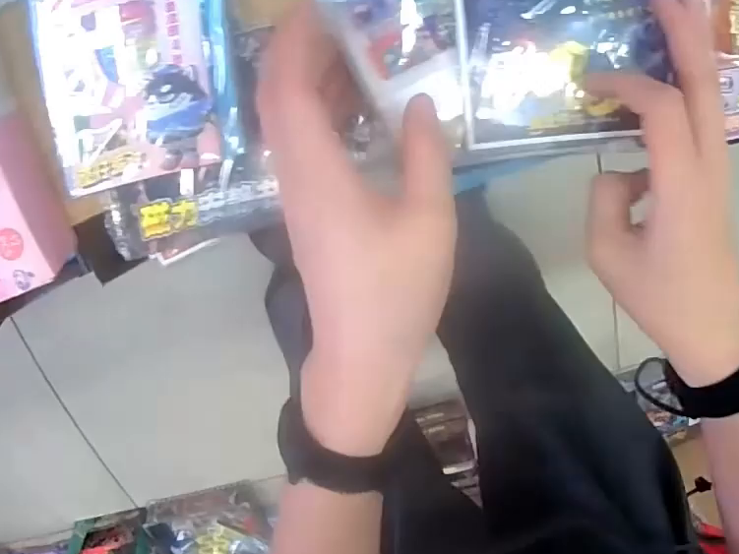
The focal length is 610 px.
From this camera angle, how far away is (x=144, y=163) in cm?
26.6

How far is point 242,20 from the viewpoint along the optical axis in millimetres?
262

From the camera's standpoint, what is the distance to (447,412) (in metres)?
1.22

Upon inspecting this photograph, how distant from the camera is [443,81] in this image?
24.1 cm

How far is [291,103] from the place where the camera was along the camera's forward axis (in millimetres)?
214

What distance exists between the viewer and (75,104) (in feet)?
0.82

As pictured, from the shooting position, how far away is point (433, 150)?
22.1 cm

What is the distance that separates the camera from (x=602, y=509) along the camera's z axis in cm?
43.4

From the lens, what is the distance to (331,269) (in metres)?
0.22
